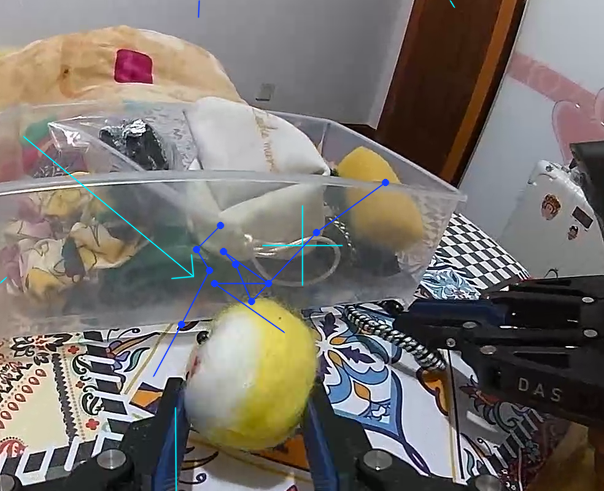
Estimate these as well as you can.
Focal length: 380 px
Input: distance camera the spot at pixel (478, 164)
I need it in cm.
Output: 130.5
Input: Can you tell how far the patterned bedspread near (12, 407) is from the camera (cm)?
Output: 10.6
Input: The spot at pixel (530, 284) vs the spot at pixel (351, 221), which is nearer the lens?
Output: spot at pixel (351, 221)
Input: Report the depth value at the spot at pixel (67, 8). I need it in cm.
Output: 105.7
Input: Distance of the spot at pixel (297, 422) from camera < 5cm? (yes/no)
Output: No
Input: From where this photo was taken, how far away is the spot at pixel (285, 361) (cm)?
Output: 10.3
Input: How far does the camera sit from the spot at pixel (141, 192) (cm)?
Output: 12.4
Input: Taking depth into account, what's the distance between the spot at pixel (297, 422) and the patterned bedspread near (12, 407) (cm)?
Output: 11.3
